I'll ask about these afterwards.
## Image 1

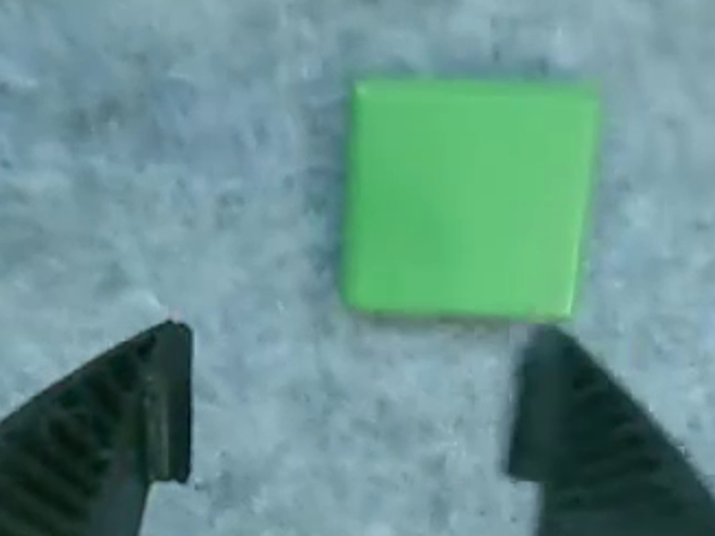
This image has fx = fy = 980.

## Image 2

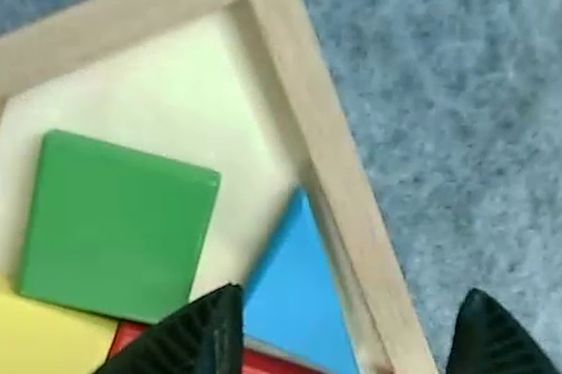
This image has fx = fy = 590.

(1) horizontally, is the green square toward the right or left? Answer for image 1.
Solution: right
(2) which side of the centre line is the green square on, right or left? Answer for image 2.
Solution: left
